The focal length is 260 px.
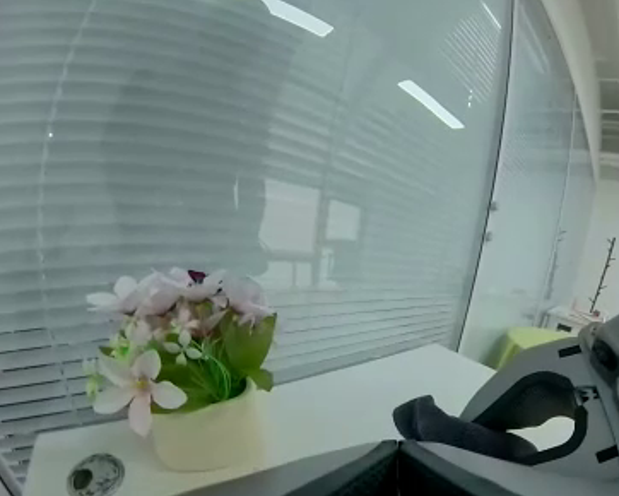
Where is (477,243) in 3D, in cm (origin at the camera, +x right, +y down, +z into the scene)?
(47.5, -3.4, 64.8)

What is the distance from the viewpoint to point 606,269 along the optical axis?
1527 mm

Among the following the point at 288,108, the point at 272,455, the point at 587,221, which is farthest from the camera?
the point at 587,221

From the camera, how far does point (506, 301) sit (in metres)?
0.817

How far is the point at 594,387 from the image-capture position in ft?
0.234

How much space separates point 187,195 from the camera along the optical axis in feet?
1.105

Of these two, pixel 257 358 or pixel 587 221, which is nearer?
pixel 257 358

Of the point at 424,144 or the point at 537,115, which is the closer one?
the point at 424,144

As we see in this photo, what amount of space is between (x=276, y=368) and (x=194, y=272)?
224 millimetres

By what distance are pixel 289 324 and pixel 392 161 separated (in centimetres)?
34.5

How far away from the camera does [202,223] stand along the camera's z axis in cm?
34.9

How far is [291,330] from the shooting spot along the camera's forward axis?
418mm

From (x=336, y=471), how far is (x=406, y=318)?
1.735 feet

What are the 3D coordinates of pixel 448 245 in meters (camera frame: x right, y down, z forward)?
(0.338, -0.019, 0.584)

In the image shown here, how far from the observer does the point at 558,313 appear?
118.8 centimetres

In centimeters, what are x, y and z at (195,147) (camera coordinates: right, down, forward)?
(-14.3, -12.6, 33.4)

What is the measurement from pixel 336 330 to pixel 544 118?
1259 millimetres

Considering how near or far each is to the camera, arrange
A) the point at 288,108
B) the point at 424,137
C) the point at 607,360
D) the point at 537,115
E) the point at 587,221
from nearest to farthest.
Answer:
the point at 607,360 → the point at 288,108 → the point at 424,137 → the point at 537,115 → the point at 587,221

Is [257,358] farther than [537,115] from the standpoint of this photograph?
No

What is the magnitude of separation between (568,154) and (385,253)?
5.247ft

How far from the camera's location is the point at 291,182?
39.7 cm

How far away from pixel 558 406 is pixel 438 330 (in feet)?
1.806

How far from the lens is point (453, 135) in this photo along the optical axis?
54.7 cm
